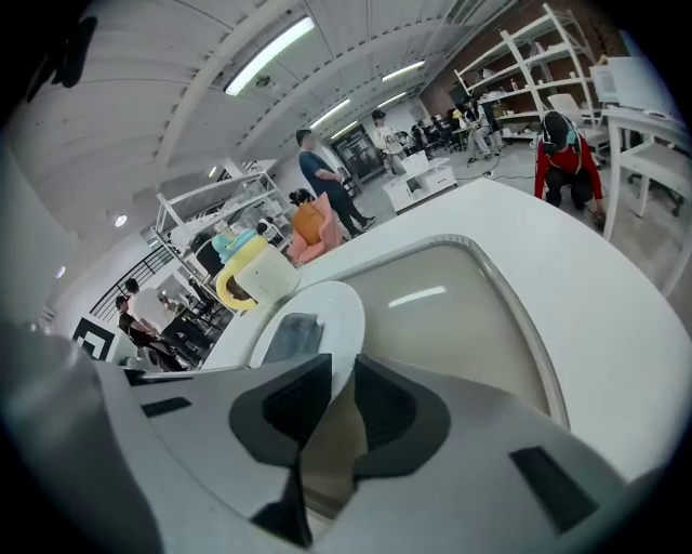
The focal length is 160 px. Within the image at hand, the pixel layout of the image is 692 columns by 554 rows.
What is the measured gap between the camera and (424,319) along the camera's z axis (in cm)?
13.1

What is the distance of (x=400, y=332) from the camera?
0.14m

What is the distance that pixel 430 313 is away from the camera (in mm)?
131

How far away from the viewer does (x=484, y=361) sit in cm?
7.9

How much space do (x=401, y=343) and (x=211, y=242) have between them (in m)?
0.49

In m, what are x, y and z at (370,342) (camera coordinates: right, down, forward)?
(0.024, 0.065, 0.146)

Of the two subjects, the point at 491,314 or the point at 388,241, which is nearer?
the point at 491,314

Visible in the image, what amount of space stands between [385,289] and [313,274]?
0.20 m

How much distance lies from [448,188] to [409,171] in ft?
1.98

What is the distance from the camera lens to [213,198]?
1791 mm

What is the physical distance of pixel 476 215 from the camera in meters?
0.18

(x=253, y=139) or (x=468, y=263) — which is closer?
(x=468, y=263)

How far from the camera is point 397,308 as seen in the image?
0.16m

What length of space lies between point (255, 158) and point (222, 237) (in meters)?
4.69

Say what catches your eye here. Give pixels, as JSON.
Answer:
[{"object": "plate", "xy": [337, 307]}]

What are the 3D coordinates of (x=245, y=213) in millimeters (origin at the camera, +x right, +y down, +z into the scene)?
(-1320, -802, 1920)

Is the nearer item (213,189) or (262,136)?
(213,189)

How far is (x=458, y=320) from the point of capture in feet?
0.36
